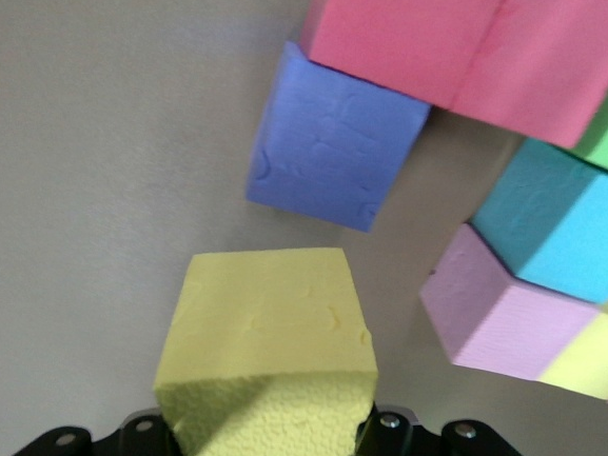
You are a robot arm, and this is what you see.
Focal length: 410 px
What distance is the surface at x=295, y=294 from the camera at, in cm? 13.6 centimeters
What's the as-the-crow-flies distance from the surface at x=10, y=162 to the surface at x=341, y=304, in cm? 20.3 centimeters
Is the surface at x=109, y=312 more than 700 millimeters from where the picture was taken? No
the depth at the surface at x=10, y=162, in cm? 22.0 centimeters
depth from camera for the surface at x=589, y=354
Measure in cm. 23.5 centimeters
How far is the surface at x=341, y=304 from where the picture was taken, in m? 0.131 meters
